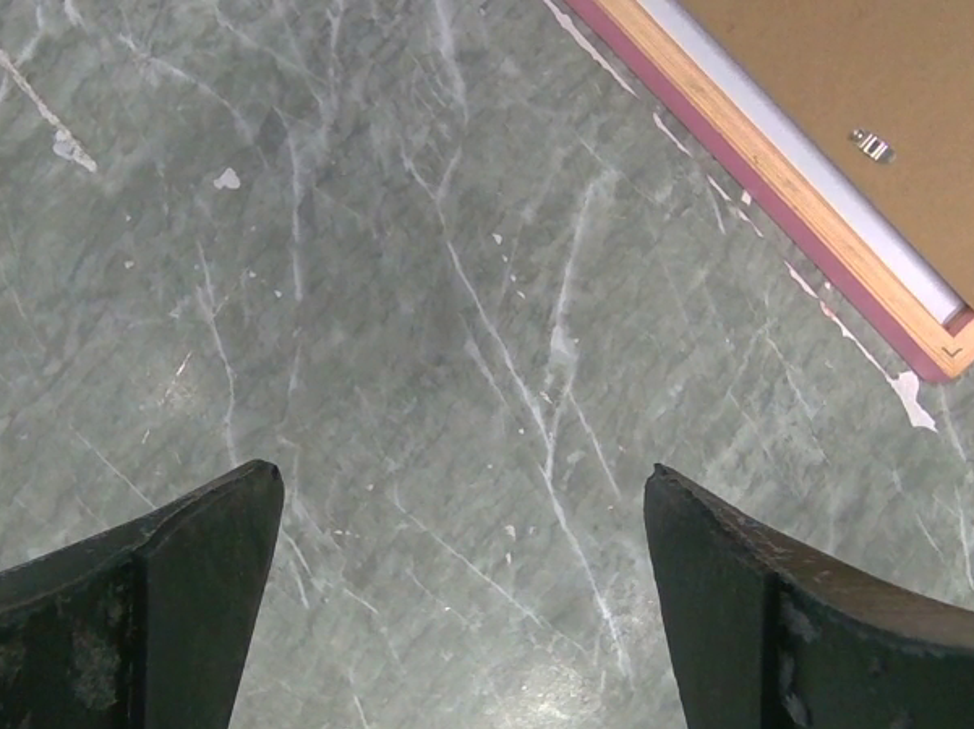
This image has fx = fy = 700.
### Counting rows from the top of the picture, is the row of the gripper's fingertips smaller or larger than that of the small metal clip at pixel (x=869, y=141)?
larger

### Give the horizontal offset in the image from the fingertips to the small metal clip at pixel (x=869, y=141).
right 182mm

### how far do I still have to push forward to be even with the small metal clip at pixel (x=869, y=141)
around 216mm

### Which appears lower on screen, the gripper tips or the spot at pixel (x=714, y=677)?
the spot at pixel (x=714, y=677)

